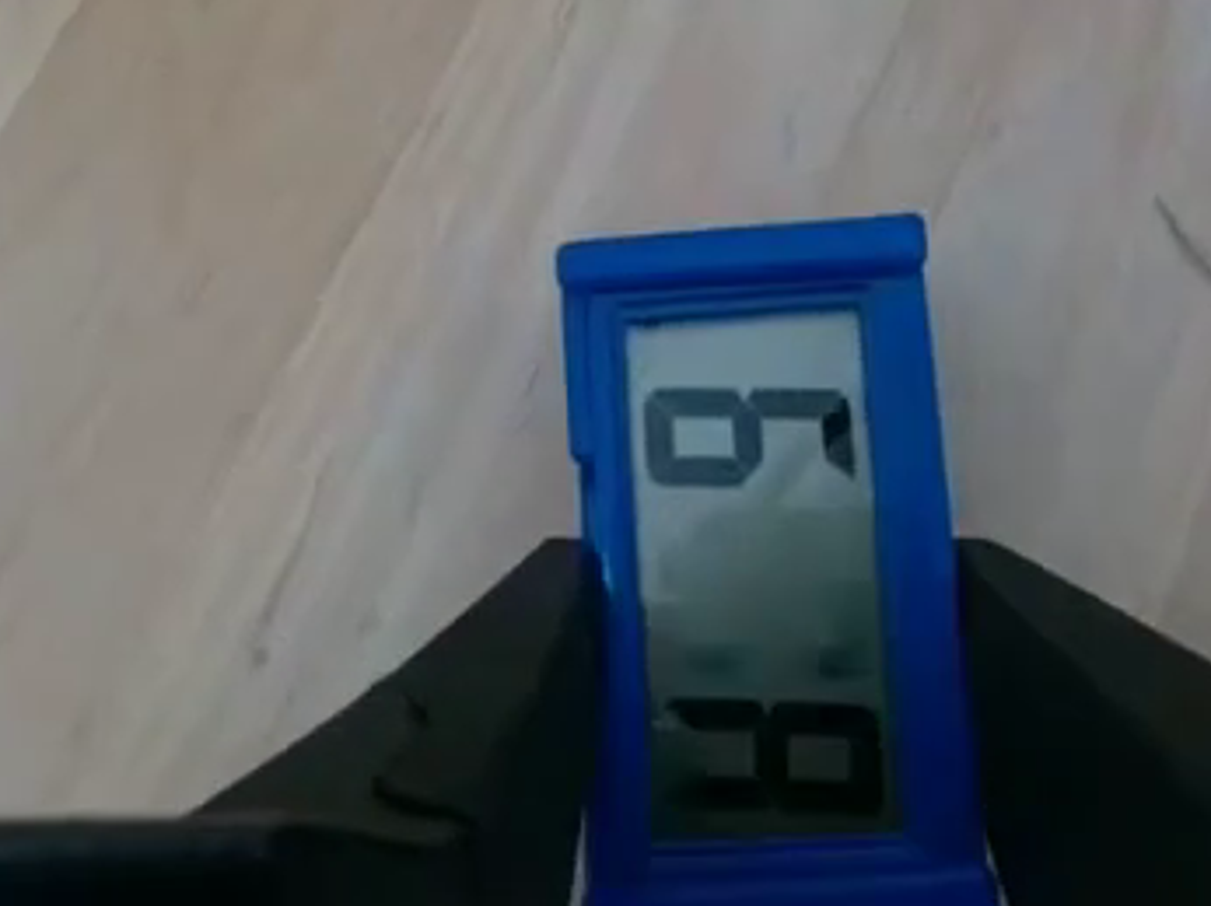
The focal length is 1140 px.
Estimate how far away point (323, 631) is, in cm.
11.3
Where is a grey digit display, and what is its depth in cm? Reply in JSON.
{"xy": [747, 425], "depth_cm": 10.1}
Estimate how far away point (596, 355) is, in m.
0.103
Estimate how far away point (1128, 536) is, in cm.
10.5
